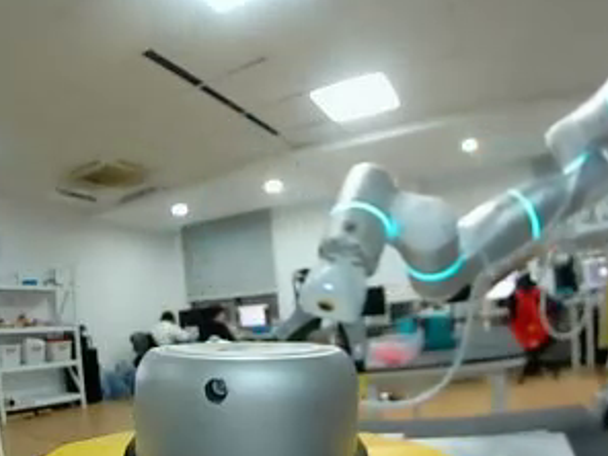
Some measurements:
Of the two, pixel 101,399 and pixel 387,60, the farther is pixel 101,399.
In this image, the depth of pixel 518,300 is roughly 388 cm.
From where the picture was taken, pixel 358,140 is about 418 cm away.
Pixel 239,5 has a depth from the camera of 221 cm.
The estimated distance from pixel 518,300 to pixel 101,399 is 496 cm.
